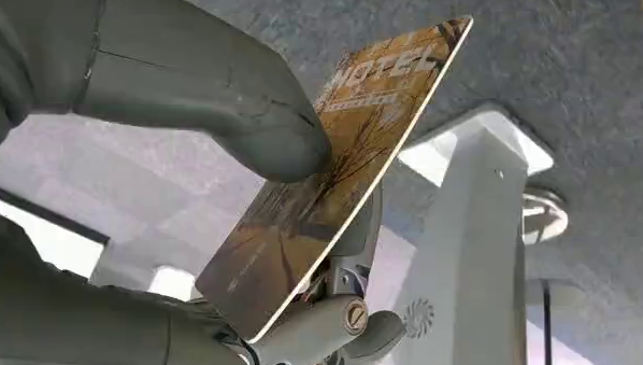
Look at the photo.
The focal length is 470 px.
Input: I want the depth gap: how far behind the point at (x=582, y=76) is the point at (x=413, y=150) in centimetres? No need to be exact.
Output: Something like 26cm.
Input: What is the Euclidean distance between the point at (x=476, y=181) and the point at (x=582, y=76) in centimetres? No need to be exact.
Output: They're about 31cm apart.
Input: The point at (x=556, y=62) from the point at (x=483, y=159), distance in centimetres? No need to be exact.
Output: 26cm
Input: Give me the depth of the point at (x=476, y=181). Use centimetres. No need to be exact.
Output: Close to 111cm.
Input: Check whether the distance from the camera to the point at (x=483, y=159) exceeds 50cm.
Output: Yes.
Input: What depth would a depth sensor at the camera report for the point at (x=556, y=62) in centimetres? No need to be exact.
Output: The point at (x=556, y=62) sits about 103cm away.
